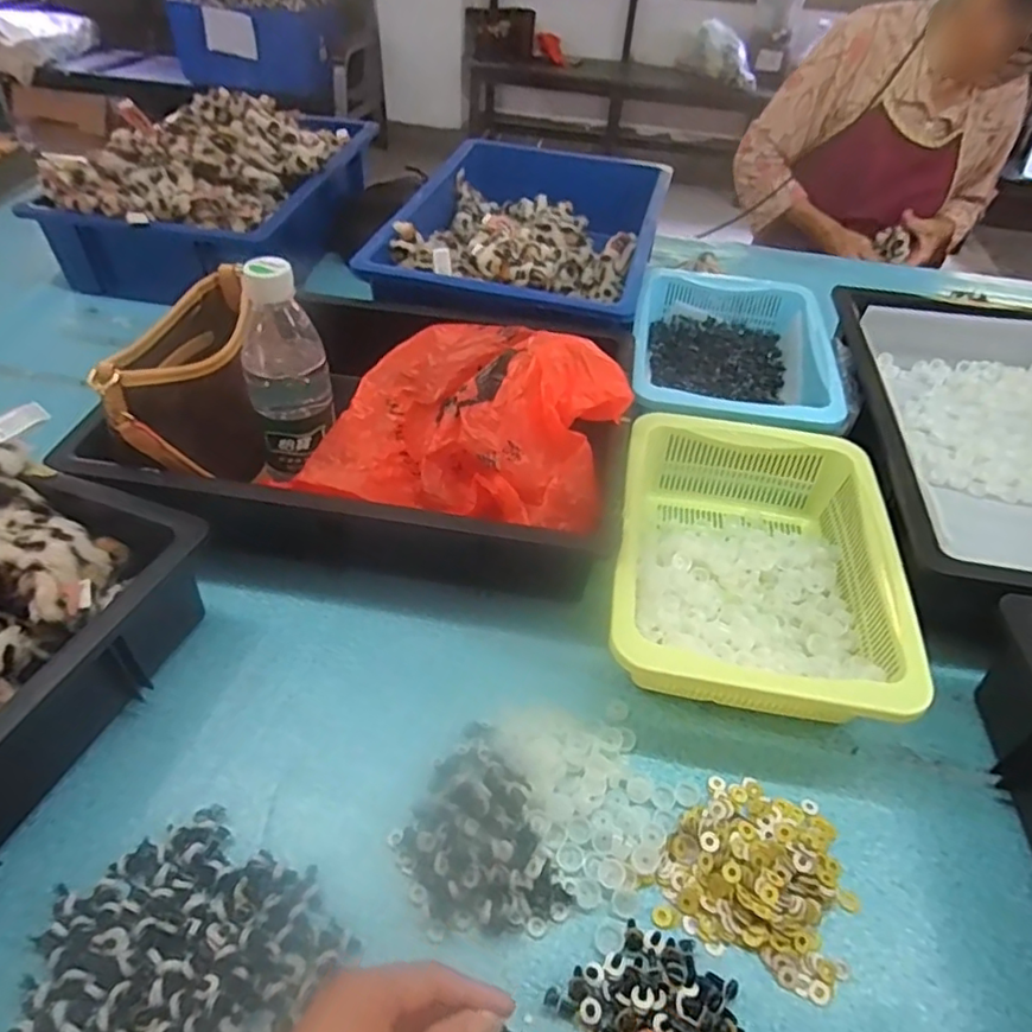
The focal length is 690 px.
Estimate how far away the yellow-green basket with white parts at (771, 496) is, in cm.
56.4
